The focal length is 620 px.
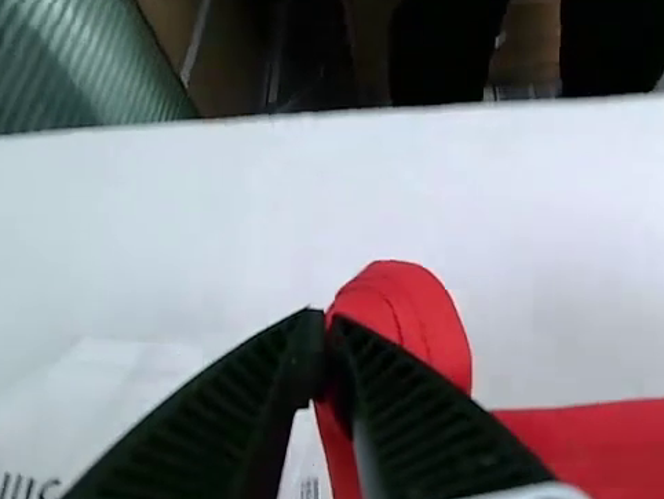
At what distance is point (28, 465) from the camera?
0.958 feet

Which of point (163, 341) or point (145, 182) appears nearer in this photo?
point (163, 341)

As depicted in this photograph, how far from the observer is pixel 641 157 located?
0.352 meters

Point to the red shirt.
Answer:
[398,308]

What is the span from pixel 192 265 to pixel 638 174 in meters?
0.259

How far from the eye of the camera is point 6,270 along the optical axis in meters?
0.374

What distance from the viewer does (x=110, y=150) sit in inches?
16.24

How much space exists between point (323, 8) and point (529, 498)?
172.9 cm

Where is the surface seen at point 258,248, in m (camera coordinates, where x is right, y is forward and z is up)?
(-0.042, 0.356, 0.000)

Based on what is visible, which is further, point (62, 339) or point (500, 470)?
point (62, 339)

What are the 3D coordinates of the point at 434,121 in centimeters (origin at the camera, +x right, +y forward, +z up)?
(6.5, 38.7, 8.0)

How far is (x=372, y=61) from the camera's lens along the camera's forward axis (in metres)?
1.485

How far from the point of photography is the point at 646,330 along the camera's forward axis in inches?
11.85

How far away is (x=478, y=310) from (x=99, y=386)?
0.625 ft

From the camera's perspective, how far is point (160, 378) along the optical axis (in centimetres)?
30.3

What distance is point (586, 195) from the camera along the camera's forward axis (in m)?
0.344

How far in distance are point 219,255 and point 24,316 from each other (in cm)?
11.2
